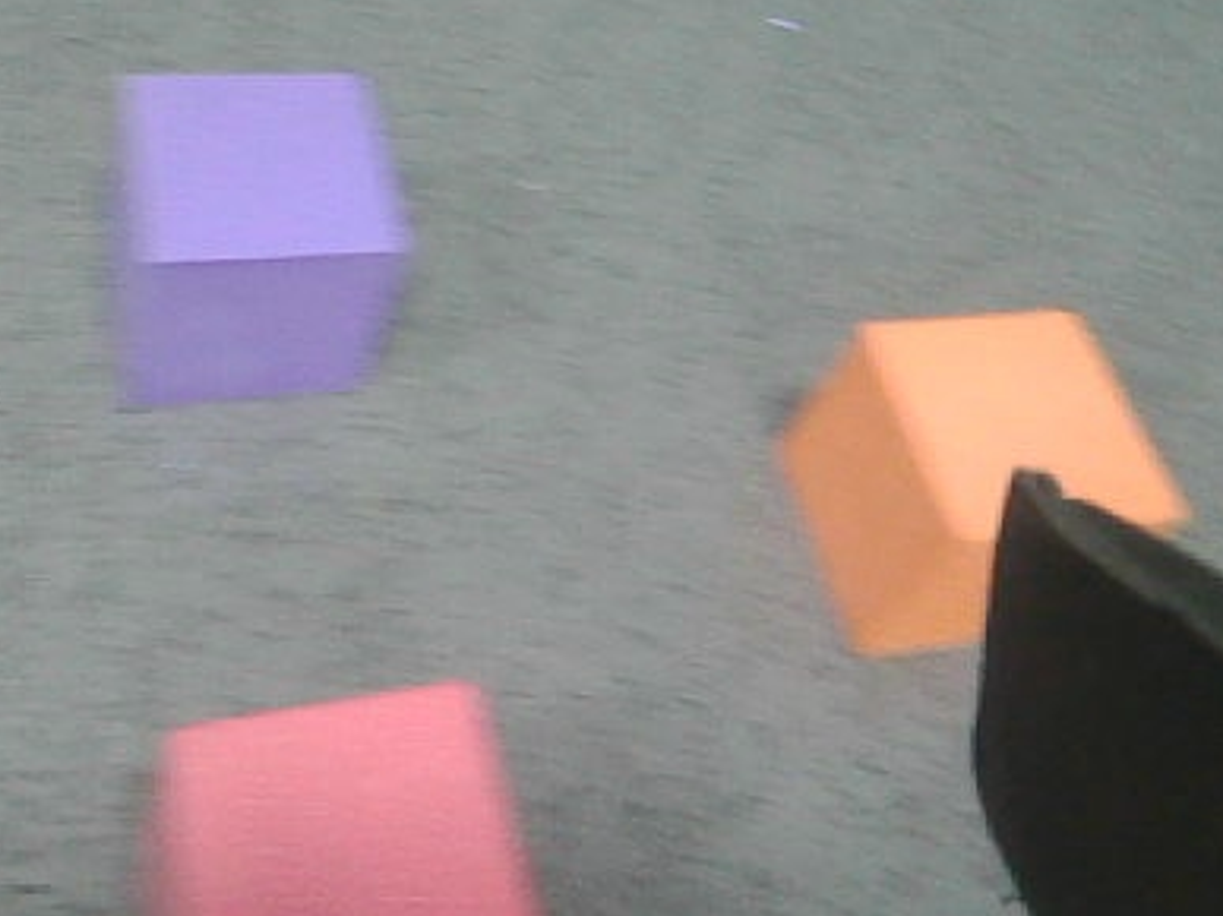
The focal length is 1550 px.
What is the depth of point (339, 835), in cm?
27.7
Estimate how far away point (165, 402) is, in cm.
39.2
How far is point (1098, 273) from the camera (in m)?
0.495
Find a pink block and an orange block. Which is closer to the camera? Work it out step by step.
Pink block: at (342, 901), depth ~ 27.0 cm
Orange block: at (924, 418), depth ~ 36.3 cm
Comparison: 27.0 < 36.3
Closer: pink block
